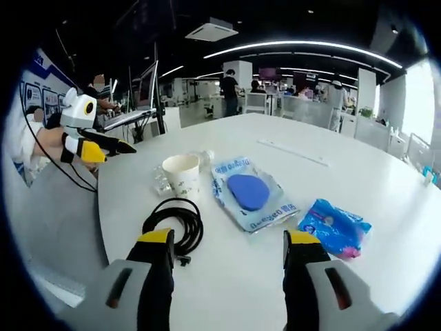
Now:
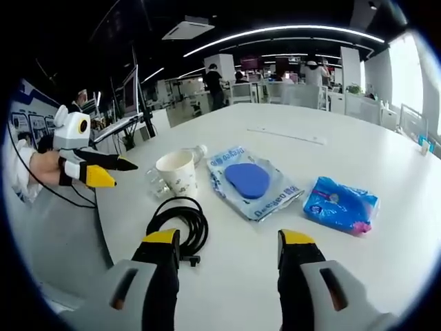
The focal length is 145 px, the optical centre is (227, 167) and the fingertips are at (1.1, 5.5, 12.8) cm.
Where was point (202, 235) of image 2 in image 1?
[196, 238]
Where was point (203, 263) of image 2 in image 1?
[195, 264]
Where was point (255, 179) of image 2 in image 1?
[256, 192]
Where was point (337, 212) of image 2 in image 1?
[329, 234]
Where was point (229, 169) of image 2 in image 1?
[232, 179]
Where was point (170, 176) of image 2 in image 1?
[174, 177]
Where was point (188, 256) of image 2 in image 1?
[180, 256]
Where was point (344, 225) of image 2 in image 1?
[333, 248]
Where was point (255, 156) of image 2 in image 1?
[259, 170]
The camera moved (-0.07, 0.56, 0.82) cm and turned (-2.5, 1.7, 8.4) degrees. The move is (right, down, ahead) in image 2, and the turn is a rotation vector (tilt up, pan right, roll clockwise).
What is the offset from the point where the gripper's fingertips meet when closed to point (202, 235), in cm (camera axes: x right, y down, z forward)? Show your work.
Same point in image 1: (196, 238)
Lens distortion: small
Corrected for the turn = (196, 238) rotated by (2.5, -1.7, -8.4) degrees = (202, 235)
Shift in x = 202 - 202 = 0 px, too small to triangulate
Depth by eye ≈ 19.6 cm
Right of the camera ≈ -3.7 cm
Down from the camera ≈ 10.0 cm
Offset = (right, down, depth) - fingertips = (-3.7, 10.0, 19.6) - (1.1, 5.5, 12.8) = (-4.8, 4.5, 6.8) cm
Between the fingers? no
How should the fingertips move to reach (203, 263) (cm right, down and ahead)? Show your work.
Same point in image 1: (195, 264)
Lens distortion: too large to triangulate
Depth by eye ≈ 16.1 cm
Right of the camera ≈ -3.1 cm
Down from the camera ≈ 12.6 cm
Offset = (right, down, depth) - fingertips = (-3.1, 12.6, 16.1) - (1.1, 5.5, 12.8) = (-4.2, 7.1, 3.3) cm
Between the fingers? no
